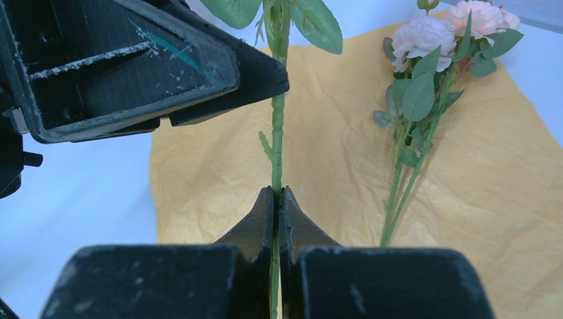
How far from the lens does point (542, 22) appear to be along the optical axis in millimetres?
426

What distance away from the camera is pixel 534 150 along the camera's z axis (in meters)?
0.347

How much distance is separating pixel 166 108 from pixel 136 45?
0.025 metres

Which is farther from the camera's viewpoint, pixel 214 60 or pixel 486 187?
pixel 486 187

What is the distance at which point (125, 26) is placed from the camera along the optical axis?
4.14 inches

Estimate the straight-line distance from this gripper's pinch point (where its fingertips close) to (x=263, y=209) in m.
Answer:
0.042

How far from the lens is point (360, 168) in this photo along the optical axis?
368 millimetres

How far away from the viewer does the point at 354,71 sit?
0.426 metres

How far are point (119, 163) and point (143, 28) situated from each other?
0.372m

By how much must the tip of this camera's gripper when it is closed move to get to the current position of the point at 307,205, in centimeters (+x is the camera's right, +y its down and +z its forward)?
(3.5, 3.8, 20.7)

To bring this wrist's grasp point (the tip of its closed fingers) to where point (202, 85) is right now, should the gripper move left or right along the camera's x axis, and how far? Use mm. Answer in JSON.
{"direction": "left", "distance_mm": 25}

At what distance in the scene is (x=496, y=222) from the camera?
314 mm

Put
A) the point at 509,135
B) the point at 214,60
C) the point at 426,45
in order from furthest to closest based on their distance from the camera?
the point at 509,135 > the point at 426,45 > the point at 214,60

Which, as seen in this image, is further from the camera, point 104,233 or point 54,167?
point 54,167

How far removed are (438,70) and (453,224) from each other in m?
0.176

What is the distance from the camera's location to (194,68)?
98mm

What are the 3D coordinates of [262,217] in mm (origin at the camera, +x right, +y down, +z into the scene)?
(-6, 20, 100)

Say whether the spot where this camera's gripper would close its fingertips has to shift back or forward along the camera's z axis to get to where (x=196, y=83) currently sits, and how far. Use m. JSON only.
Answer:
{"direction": "back", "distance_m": 0.050}

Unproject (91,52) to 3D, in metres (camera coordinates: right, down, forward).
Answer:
(-0.076, -0.044, 0.114)

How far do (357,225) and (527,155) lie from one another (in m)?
0.226

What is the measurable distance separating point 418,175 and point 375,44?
0.216m

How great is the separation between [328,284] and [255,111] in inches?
15.06

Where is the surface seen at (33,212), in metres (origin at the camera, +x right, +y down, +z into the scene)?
(-0.353, 0.075, 0.407)

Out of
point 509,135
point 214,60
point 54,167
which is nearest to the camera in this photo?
point 214,60

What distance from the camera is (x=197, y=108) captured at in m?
0.152

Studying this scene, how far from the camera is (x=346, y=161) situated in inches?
14.70

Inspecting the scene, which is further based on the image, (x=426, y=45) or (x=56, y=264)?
(x=56, y=264)
